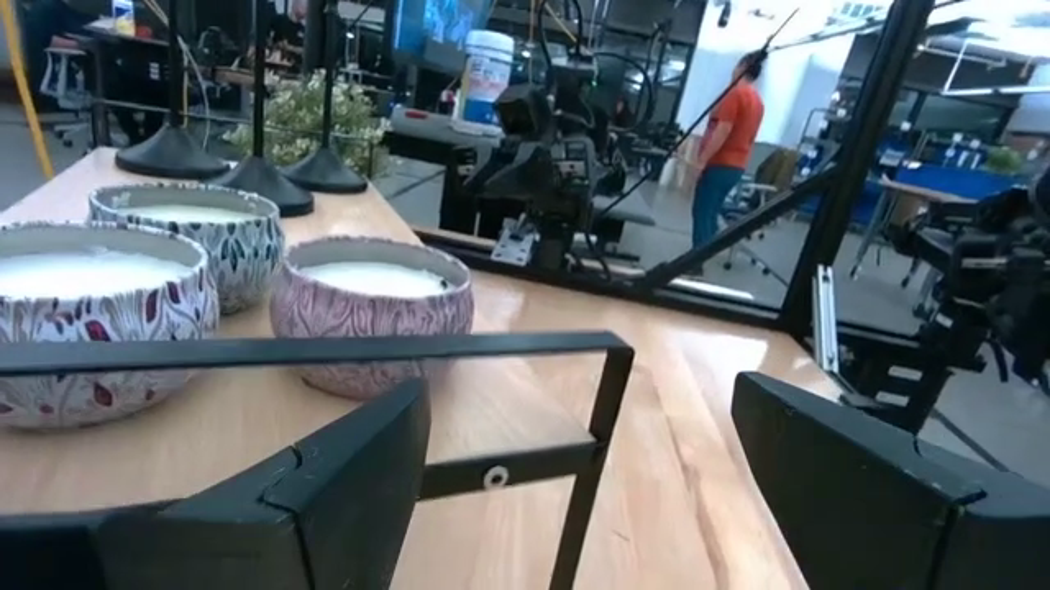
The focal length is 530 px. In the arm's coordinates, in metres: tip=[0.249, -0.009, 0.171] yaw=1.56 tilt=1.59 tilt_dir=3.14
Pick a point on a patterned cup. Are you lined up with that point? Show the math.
Patterned cup: at (246, 254)
Going straight down, the gripper lands: below the picture
Error right in the picture ≈ -0.109 m
Error up in the picture ≈ 0.081 m
Picture right, in the arm's axes = (cos(yaw), sin(yaw)) = (cos(1.56), sin(1.56)) = (0.011, 1.000)
Picture up, in the arm's axes = (-sin(yaw), cos(yaw)) = (-1.000, 0.011)
Move = error right * picture right + error up * picture up = -0.109 * (0.011, 1.000) + 0.081 * (-1.000, 0.011) = (-0.082, -0.108) m
Target = tip + move = (0.249, -0.009) + (-0.082, -0.108) = (0.167, -0.117) m
Distance to move = sqrt((-0.082)^2 + (-0.108)^2) = 0.136 m
Lined up (within 0.02 m)? 0.136 >= 0.02, so no
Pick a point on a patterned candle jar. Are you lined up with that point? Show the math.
Patterned candle jar: at (74, 271)
Going straight down, the gripper lands: below the picture
Error right in the picture ≈ -0.129 m
Error up in the picture ≈ 0.033 m
Picture right, in the arm's axes = (cos(yaw), sin(yaw)) = (cos(1.56), sin(1.56)) = (0.011, 1.000)
Picture up, in the arm's axes = (-sin(yaw), cos(yaw)) = (-1.000, 0.011)
Move = error right * picture right + error up * picture up = -0.129 * (0.011, 1.000) + 0.033 * (-1.000, 0.011) = (-0.034, -0.129) m
Target = tip + move = (0.249, -0.009) + (-0.034, -0.129) = (0.215, -0.138) m
Distance to move = sqrt((-0.034)^2 + (-0.129)^2) = 0.133 m
Lined up (within 0.02 m)? 0.133 >= 0.02, so no
